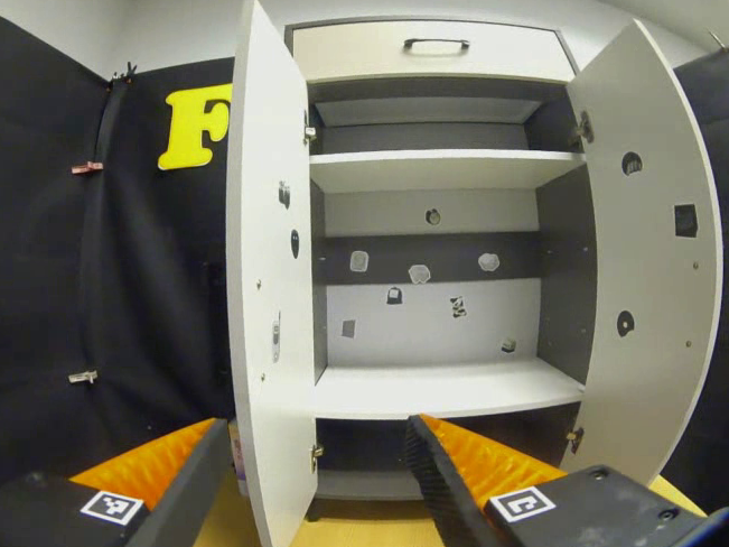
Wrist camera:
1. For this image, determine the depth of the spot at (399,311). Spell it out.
Thirty-two inches
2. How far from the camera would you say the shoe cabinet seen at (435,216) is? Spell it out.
Thirty-one inches
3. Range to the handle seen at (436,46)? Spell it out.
Nineteen inches
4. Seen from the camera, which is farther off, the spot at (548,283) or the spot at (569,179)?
The spot at (548,283)
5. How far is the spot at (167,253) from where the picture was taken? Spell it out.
Thirty-five inches
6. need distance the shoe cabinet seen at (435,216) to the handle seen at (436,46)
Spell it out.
Seventeen inches
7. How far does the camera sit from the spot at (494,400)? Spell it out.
Twenty-two inches
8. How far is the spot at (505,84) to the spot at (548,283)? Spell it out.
Nineteen inches
